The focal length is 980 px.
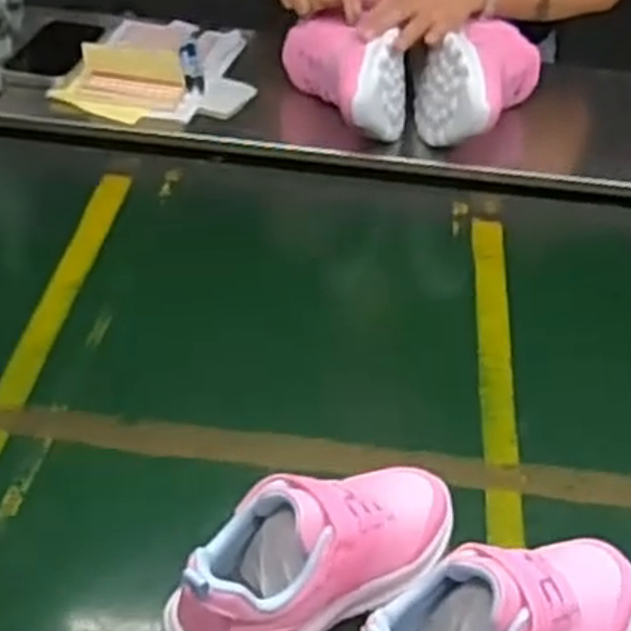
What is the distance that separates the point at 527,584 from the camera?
19.53 inches

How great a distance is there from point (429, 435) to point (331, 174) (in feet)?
1.045

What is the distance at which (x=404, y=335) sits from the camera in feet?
3.620

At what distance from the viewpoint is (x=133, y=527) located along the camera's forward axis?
0.663 meters

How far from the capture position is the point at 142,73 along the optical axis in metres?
1.036

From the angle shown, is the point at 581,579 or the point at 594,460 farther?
the point at 594,460

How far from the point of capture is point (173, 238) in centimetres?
103.6

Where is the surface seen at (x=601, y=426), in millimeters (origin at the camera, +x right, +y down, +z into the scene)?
(308, 119, 1045)

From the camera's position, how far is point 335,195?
3.448 feet

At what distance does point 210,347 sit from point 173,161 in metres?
0.212

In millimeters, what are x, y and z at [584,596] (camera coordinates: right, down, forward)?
(150, 157, 538)

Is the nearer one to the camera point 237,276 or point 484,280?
point 484,280

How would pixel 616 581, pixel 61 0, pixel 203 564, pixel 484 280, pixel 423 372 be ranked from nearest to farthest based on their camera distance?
pixel 203 564 → pixel 616 581 → pixel 484 280 → pixel 423 372 → pixel 61 0

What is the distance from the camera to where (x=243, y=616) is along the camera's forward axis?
491 mm

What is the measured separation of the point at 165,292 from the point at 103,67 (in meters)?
0.238

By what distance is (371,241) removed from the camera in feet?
3.515

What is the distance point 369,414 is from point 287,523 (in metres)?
0.607

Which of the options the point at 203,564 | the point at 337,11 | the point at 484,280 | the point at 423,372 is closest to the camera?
the point at 203,564

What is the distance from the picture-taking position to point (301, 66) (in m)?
1.019

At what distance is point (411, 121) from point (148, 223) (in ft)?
0.960

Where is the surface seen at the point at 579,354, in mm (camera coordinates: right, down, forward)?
(291, 43, 1077)

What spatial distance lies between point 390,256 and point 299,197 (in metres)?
0.119

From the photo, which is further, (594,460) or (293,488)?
(594,460)
